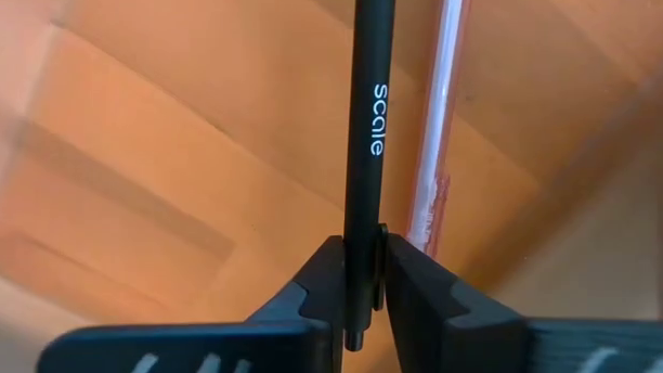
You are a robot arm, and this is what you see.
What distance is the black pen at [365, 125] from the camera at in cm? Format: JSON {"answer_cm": 9.1}
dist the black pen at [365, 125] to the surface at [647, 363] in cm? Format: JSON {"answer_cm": 6.9}
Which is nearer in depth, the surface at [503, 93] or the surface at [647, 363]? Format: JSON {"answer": "surface at [647, 363]"}
